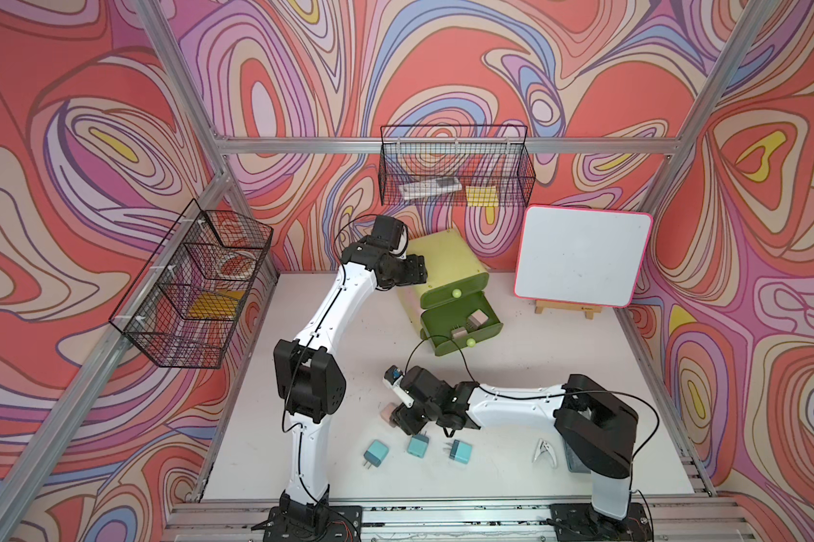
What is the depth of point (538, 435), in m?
0.87
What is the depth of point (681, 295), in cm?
92.4
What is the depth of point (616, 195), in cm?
105.0
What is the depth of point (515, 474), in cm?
82.4
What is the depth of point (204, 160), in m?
0.89
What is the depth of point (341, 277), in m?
0.62
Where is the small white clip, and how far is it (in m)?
(543, 446), 0.839 m
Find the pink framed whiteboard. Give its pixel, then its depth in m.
(566, 253), 1.027 m
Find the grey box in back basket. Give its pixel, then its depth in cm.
(424, 189), 90.8 cm
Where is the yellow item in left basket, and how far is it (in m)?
(209, 304), 0.728 m
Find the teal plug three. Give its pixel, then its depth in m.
(461, 451), 0.841 m
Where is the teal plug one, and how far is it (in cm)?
(376, 452), 83.1 cm
